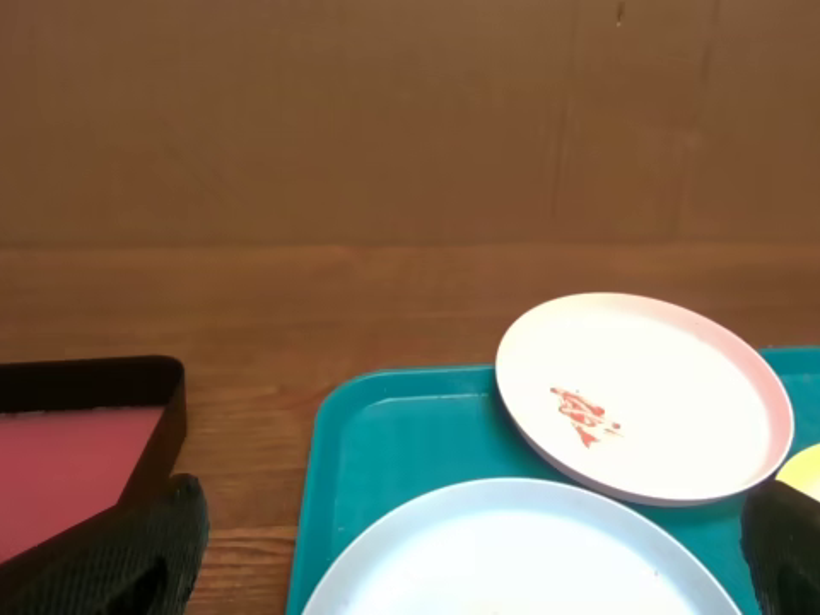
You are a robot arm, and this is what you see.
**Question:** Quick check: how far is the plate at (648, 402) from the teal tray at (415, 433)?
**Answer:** about 156 millimeters

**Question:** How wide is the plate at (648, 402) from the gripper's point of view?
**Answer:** about 179 millimeters

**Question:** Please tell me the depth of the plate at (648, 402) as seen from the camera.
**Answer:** about 372 millimeters

